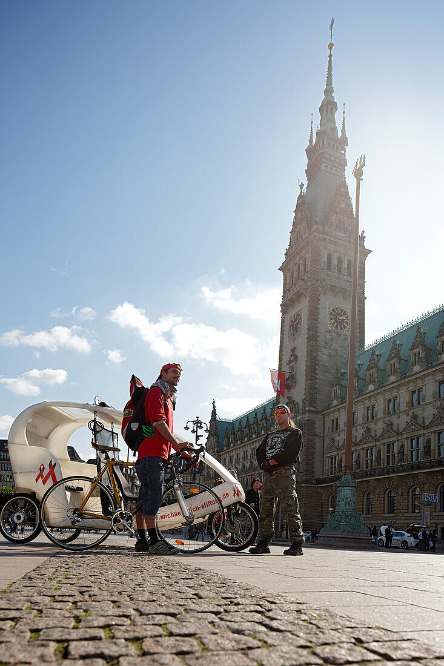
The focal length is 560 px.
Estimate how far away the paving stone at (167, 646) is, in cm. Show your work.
Endpoints: (142, 645), (198, 645)
Physical span: about 17.5 cm
Apparent span = 198 - 142 = 56 px
Depth = focal length * physical span / apparent span = 560 * 17.5 / 56 = 175.0 cm
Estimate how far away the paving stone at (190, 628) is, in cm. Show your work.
Endpoints: (167, 629), (212, 626)
Physical span: about 15.8 cm
Apparent span = sqrt((212 - 167)^2 + (629 - 626)^2) = 45 px
Depth = focal length * physical span / apparent span = 560 * 15.8 / 45 = 196.6 cm
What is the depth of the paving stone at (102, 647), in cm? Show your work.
Endpoints: (67, 649), (135, 649)
Physical span: about 20.3 cm
Apparent span = 135 - 67 = 68 px
Depth = focal length * physical span / apparent span = 560 * 20.3 / 68 = 167.2 cm
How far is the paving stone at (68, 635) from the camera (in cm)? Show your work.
Endpoints: (39, 633), (104, 634)
Physical span: about 21.5 cm
Apparent span = sqrt((104 - 39)^2 + (634 - 633)^2) = 65 px
Depth = focal length * physical span / apparent span = 560 * 21.5 / 65 = 185.2 cm
